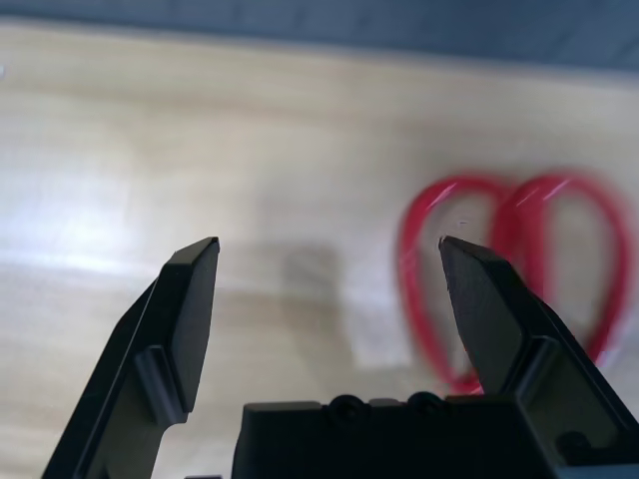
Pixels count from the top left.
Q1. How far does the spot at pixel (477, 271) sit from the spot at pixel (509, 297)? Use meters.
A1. Close to 0.016 m.

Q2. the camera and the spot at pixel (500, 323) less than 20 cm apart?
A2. yes

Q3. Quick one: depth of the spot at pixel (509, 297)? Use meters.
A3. 0.090 m from the camera.

